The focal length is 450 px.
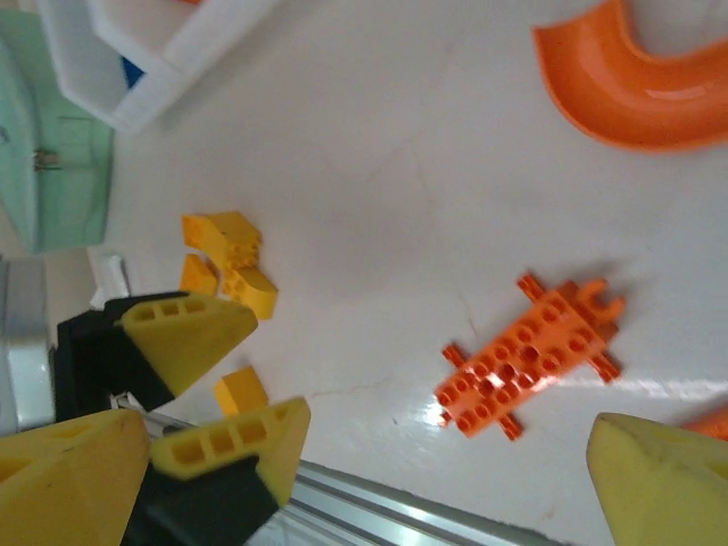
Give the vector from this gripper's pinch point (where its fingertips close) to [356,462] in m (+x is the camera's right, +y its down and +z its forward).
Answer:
(-0.005, 0.113, 0.250)

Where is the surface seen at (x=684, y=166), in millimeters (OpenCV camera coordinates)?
(121, -40, 166)

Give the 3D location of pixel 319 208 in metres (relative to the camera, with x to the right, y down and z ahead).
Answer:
(-0.030, -0.045, 0.312)

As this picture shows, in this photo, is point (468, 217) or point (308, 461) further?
point (308, 461)

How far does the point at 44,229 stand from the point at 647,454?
2.192 ft

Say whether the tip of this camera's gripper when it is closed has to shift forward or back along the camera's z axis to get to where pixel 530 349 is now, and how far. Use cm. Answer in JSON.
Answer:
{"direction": "forward", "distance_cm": 11.6}

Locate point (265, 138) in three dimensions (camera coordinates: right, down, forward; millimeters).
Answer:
(-73, -102, 336)

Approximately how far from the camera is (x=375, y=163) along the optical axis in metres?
0.27

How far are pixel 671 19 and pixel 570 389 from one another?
0.16m

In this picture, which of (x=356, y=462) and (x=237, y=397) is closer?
(x=356, y=462)

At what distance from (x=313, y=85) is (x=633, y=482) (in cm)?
27.6

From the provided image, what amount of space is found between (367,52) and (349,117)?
0.125 feet

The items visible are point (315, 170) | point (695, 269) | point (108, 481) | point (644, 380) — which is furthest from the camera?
point (315, 170)

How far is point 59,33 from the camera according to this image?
0.39 meters

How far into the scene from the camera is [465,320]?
0.25m

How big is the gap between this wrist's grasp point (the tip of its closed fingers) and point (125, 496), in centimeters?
5.0

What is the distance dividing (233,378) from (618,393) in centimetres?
31.7

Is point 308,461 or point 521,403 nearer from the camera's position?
point 521,403

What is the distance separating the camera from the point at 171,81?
1.117 ft

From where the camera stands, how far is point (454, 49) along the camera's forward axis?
219mm

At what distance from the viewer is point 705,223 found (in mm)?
166

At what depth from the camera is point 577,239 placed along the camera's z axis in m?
0.20

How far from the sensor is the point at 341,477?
1.198 feet

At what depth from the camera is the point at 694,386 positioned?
0.588 ft

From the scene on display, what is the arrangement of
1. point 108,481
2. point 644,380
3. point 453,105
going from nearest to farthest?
1. point 108,481
2. point 644,380
3. point 453,105

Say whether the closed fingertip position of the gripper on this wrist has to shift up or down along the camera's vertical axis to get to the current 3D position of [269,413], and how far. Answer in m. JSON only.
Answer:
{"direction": "down", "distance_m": 0.022}

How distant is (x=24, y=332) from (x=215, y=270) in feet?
1.00
